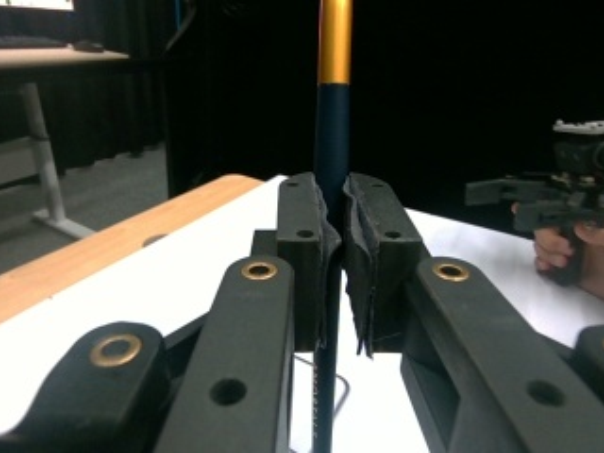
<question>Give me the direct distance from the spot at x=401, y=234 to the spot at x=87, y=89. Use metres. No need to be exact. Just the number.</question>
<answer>2.59</answer>
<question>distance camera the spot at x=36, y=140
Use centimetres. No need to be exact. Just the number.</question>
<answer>158</answer>
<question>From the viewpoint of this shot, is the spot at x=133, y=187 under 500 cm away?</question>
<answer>Yes</answer>
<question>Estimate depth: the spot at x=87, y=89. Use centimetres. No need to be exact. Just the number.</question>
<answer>225</answer>
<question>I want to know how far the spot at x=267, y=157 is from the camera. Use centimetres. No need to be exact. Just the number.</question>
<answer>127</answer>
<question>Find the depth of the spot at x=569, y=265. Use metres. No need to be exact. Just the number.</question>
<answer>0.42</answer>
